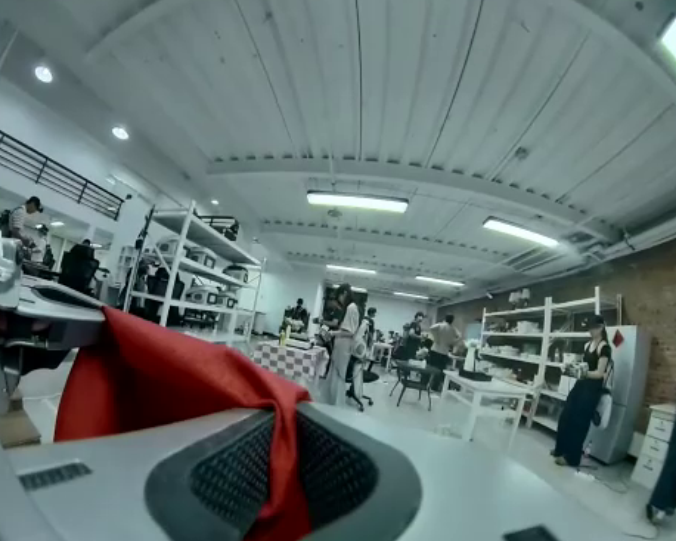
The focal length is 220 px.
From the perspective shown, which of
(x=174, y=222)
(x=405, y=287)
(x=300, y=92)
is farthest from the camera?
(x=405, y=287)

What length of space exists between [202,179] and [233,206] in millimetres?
824

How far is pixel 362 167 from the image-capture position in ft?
8.002

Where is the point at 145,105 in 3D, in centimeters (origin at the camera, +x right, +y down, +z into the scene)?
(-186.3, -178.5, 144.8)

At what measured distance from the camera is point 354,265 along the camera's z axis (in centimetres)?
521.9

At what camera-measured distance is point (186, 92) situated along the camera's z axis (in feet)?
4.825

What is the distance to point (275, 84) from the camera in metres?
1.543

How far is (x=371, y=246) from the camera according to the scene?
462.0 cm

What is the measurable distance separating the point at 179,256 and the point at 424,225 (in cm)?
359.5

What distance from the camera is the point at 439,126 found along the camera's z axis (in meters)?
1.844

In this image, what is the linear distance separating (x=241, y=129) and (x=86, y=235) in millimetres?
6484

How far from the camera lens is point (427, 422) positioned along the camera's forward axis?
268.5 centimetres

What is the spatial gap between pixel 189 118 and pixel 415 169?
2.549m

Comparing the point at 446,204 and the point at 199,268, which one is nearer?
the point at 199,268

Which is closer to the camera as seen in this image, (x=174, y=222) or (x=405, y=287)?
(x=174, y=222)

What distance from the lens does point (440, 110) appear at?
5.472ft

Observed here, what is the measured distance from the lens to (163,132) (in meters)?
1.744

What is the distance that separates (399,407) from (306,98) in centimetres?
413.2

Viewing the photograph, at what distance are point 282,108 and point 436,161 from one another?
167.9cm

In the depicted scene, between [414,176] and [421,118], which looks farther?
[414,176]

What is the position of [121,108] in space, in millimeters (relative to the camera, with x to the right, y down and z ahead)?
(-2171, -1831, 1365)

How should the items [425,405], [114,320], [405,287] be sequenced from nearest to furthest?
[114,320], [425,405], [405,287]

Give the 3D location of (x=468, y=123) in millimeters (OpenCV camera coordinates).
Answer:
(1216, -1300, 1732)
